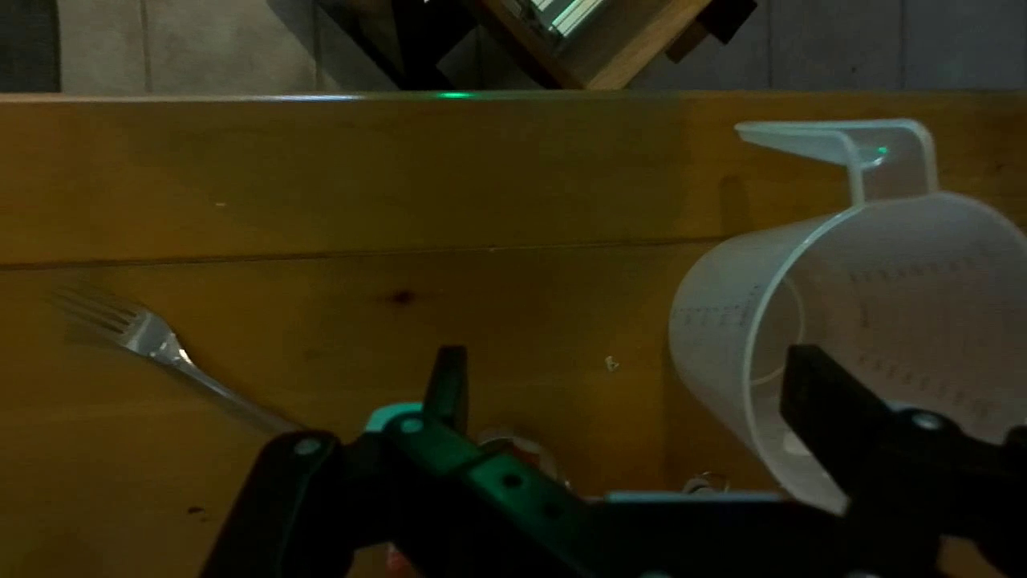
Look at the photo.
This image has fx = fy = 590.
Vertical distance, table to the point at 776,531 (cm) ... 24.9
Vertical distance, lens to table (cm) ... 32.6
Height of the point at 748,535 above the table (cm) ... 24.9
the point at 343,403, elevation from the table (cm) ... 0.0
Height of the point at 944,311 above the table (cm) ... 7.2
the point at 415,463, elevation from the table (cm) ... 22.2
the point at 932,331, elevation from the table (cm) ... 6.3
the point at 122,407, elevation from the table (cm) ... 0.0
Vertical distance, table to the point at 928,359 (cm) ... 5.9
